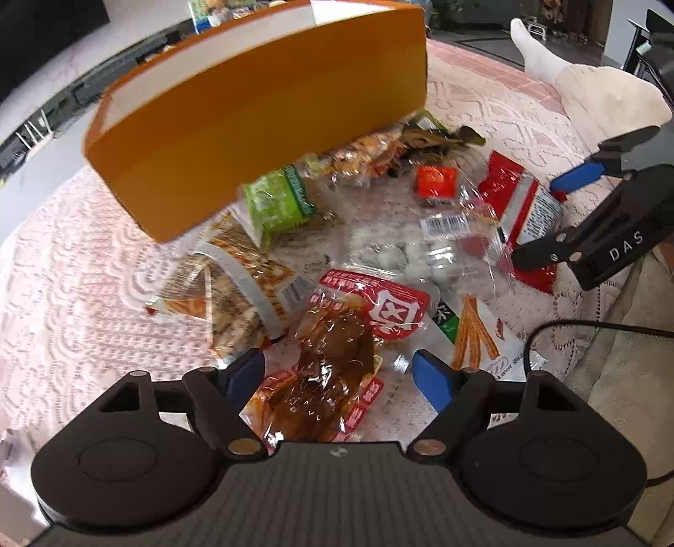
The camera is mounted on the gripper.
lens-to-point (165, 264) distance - 223 mm
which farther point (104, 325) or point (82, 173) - point (82, 173)
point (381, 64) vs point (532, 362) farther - point (381, 64)
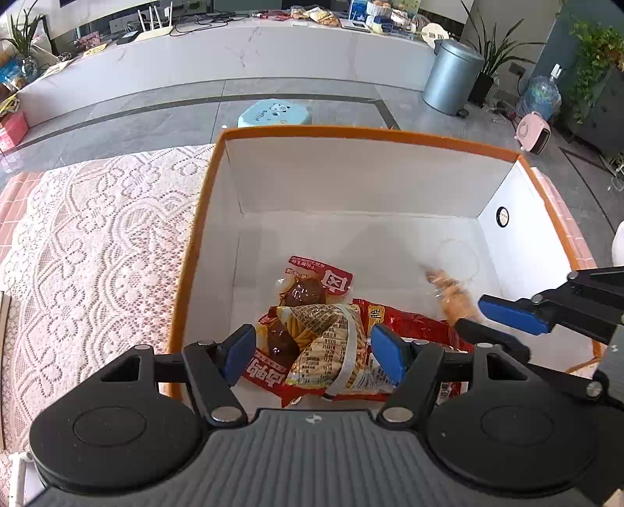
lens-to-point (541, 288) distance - 210 mm
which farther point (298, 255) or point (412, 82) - point (412, 82)
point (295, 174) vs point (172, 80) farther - point (172, 80)
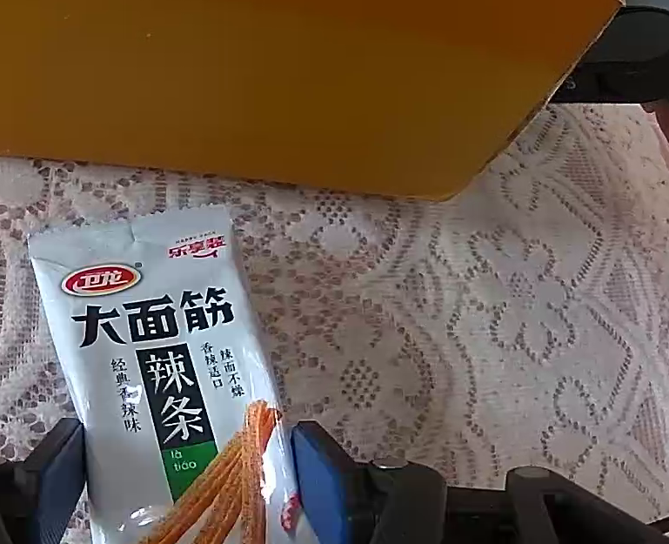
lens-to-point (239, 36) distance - 160 mm
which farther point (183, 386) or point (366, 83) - point (366, 83)
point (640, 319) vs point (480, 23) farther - point (640, 319)
